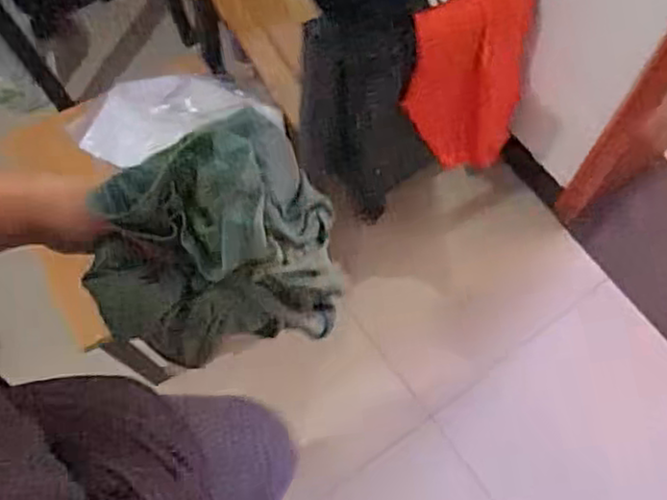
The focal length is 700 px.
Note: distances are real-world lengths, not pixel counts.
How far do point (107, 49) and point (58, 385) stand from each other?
4.947 ft

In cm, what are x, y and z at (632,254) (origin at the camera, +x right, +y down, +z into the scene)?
(74.9, 1.1, 175.9)

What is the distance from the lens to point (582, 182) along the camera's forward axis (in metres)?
1.50

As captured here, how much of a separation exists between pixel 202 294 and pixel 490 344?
1.24 m

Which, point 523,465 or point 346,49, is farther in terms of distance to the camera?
point 523,465

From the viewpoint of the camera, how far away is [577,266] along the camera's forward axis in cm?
157.7

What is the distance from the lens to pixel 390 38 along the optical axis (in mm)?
1256

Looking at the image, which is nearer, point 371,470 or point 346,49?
point 346,49

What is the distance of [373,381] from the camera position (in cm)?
155.0

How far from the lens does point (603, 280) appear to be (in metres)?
1.56

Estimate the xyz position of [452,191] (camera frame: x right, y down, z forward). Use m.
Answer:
(0.273, -0.134, 1.620)

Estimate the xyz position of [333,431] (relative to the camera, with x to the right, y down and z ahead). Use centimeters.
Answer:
(-0.1, 38.7, 150.3)

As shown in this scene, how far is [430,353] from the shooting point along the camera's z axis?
5.160 feet

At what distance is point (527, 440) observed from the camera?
146.7 centimetres

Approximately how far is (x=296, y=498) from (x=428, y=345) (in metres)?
0.43

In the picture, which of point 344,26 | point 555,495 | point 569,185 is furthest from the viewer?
point 569,185

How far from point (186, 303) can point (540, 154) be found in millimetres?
1272

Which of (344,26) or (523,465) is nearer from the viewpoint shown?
(344,26)

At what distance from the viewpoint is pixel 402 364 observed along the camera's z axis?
5.139 ft

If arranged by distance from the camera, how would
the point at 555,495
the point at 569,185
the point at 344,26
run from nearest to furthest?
the point at 344,26 < the point at 555,495 < the point at 569,185

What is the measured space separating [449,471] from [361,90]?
798 mm

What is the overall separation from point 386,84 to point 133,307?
1025mm

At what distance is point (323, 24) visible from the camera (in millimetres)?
1233
